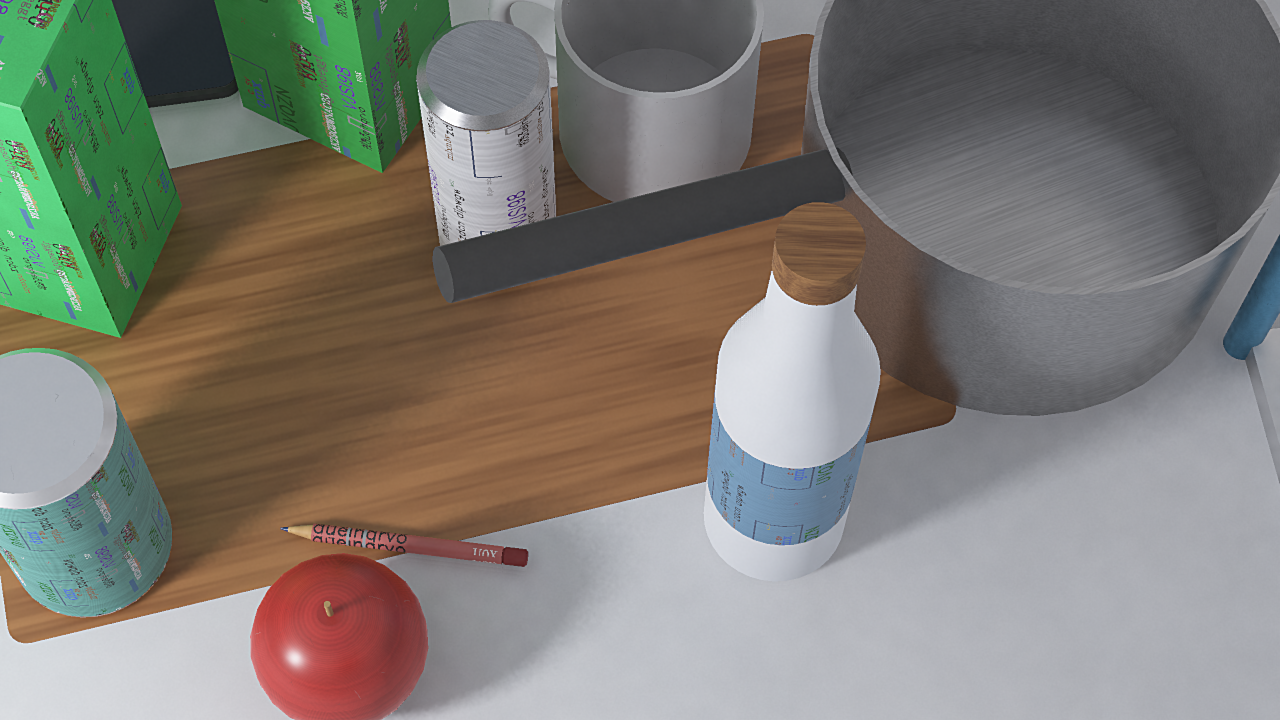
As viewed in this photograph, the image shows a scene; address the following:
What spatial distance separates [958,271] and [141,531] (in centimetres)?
33.9

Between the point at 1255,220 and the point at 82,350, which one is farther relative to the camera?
the point at 82,350

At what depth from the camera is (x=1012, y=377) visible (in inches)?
35.70

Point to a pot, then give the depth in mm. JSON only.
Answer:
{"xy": [993, 187], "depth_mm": 989}

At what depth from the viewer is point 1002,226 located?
0.980 meters

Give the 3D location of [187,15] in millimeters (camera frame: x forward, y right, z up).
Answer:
(1023, -214, 163)

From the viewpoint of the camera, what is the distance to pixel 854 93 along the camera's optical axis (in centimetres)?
100.5

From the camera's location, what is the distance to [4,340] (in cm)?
95.2

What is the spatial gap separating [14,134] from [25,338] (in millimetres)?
165

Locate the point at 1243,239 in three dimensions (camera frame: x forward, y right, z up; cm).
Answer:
(85.8, 24.0, 4.8)

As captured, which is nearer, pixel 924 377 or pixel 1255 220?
pixel 1255 220

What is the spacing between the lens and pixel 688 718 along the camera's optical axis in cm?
87.7

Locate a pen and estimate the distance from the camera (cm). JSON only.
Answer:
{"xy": [412, 544], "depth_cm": 90.2}

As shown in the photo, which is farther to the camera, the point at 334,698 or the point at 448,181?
the point at 448,181

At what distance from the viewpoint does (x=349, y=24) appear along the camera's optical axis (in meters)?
0.893

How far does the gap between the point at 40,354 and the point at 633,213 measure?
0.230 meters

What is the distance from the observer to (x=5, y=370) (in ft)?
2.655

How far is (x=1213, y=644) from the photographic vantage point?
0.894 m

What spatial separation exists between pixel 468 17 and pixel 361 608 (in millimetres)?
331
